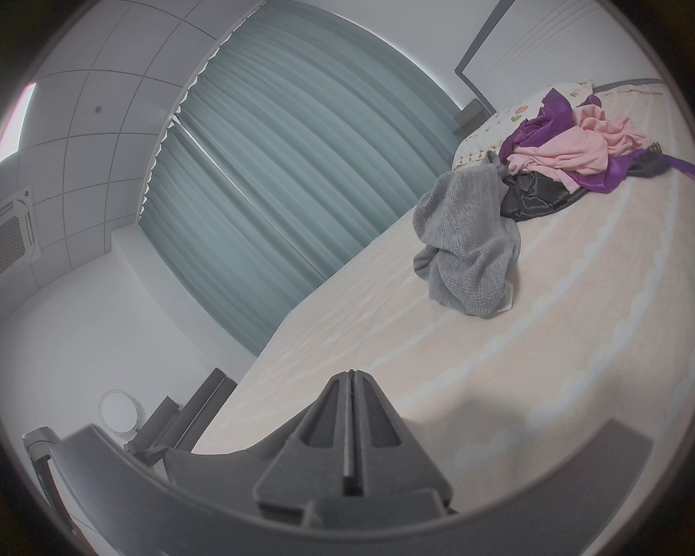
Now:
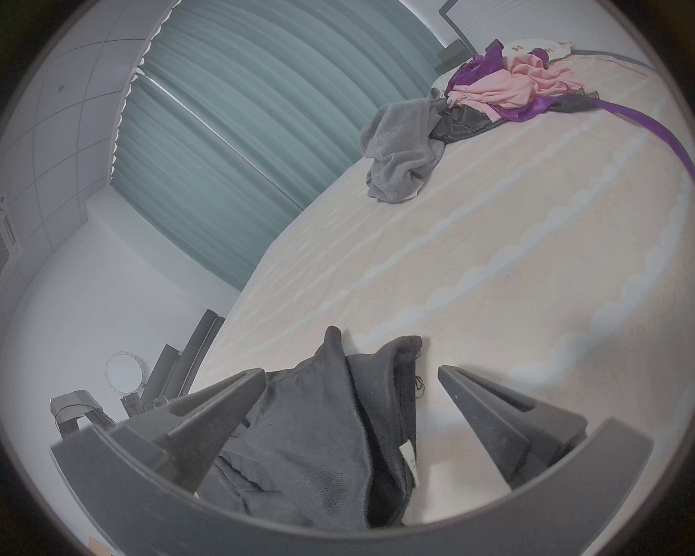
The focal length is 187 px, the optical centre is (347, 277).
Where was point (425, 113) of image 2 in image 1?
[495, 183]
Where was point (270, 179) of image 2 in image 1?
[293, 246]
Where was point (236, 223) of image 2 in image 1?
[256, 286]
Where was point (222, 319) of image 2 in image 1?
[232, 383]
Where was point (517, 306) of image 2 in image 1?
out of view
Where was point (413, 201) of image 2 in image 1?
[508, 318]
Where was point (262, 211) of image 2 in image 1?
[283, 277]
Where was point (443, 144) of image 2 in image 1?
[514, 223]
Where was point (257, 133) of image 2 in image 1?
[283, 199]
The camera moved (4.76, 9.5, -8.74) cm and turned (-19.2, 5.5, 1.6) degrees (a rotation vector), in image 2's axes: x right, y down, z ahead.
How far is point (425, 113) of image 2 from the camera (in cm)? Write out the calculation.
Match in image 1: (495, 183)
Lens distortion: too large to triangulate
Depth ≈ 25.9 cm
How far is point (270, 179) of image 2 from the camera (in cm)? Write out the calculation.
Match in image 1: (293, 246)
Lens distortion: too large to triangulate
Depth ≈ 144.4 cm
